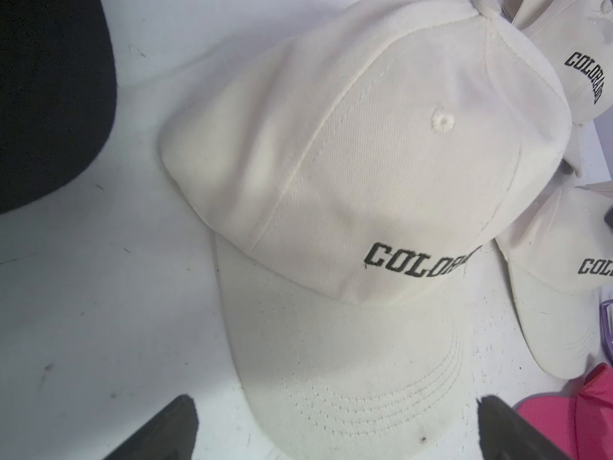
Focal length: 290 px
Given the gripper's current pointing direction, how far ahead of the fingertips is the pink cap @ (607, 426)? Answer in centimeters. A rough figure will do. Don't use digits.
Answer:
ten centimetres
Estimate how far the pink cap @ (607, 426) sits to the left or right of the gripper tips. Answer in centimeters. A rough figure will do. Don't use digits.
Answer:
right twenty-four centimetres
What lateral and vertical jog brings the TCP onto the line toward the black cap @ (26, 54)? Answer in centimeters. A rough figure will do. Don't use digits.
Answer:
left eleven centimetres, then up ten centimetres
